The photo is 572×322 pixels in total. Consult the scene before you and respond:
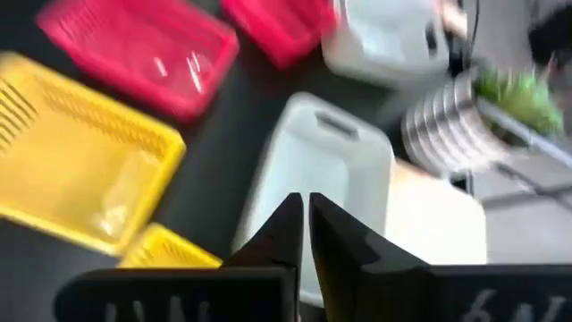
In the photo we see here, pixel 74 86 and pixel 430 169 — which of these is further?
pixel 430 169

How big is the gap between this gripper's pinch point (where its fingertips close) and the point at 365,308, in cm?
5.5

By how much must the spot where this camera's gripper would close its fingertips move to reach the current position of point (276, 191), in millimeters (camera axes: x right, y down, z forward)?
(-22, 17, 241)

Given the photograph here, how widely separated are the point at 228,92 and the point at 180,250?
0.641 feet

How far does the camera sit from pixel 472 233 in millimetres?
444

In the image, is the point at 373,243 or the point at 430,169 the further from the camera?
the point at 430,169

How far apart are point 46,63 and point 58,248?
18.3cm

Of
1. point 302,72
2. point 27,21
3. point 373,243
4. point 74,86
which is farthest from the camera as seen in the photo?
point 302,72

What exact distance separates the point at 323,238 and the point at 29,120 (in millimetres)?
318

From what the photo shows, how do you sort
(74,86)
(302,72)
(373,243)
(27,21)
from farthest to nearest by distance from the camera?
(302,72), (27,21), (74,86), (373,243)

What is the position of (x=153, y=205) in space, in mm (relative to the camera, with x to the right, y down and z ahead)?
(-133, 43, 290)

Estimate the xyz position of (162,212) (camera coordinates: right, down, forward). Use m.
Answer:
(-0.125, 0.051, 0.293)

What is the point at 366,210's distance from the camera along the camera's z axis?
14.04 inches

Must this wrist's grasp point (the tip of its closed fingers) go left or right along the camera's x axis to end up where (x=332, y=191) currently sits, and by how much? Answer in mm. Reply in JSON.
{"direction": "right", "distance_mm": 50}

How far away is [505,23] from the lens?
2479 millimetres

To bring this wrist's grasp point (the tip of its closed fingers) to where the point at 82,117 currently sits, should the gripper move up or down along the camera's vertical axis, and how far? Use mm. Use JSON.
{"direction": "up", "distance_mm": 62}

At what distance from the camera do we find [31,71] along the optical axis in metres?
0.236

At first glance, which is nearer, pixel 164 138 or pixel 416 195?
pixel 164 138

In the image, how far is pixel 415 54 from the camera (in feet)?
1.573

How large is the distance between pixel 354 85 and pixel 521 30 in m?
3.065

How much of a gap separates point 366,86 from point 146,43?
32.2 centimetres

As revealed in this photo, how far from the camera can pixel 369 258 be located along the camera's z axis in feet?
0.204

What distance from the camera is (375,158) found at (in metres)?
0.382

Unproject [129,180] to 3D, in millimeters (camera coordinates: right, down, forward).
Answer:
(-157, 18, 289)

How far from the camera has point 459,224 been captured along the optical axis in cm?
44.0

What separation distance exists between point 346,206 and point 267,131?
0.140 metres

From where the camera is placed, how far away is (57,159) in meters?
0.269
